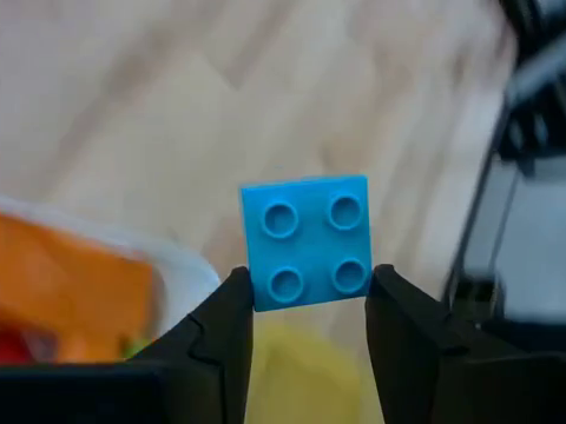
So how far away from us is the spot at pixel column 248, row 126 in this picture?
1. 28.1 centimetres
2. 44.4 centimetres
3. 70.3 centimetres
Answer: 1. 28.1 centimetres
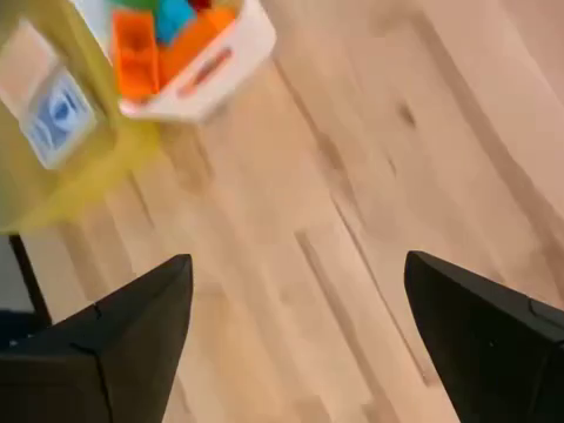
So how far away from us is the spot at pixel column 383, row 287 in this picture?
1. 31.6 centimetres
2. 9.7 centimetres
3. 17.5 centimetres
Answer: 1. 31.6 centimetres
